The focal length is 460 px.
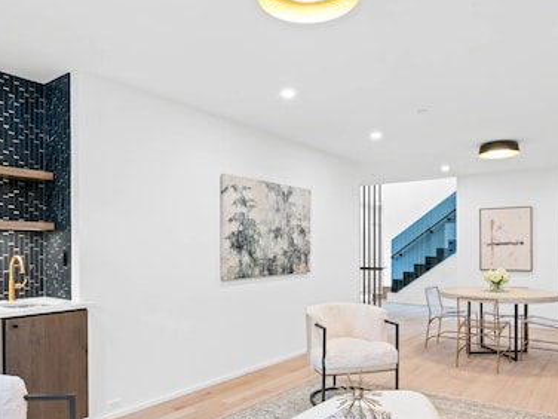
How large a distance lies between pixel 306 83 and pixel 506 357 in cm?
395

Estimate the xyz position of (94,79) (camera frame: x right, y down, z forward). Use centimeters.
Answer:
(-138, -96, 362)

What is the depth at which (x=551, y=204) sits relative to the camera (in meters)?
7.19

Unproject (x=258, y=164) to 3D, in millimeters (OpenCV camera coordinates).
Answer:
(-207, -476, 5037)

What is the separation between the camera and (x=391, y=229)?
11.5 metres

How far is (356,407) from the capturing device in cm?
238

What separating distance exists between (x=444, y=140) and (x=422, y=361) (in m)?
2.60

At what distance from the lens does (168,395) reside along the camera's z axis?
390cm

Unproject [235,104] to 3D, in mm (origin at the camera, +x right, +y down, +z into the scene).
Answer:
(-384, -929, 4248)

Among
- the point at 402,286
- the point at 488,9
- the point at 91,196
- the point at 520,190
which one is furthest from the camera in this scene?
the point at 402,286

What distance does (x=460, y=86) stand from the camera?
12.1 feet

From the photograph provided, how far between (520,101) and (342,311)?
2.43m

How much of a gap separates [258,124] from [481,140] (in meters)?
2.67

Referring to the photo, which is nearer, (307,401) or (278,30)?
(278,30)

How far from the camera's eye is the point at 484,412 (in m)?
3.43

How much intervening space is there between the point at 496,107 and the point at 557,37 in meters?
1.41

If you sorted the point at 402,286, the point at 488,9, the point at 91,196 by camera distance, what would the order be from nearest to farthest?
the point at 488,9 < the point at 91,196 < the point at 402,286

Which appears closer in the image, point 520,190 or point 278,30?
point 278,30

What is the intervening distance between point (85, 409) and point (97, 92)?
233 centimetres

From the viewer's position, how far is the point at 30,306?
3141mm

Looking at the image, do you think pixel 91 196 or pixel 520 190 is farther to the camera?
pixel 520 190

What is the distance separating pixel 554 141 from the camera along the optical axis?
5434 millimetres

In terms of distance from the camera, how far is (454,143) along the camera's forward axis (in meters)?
5.60
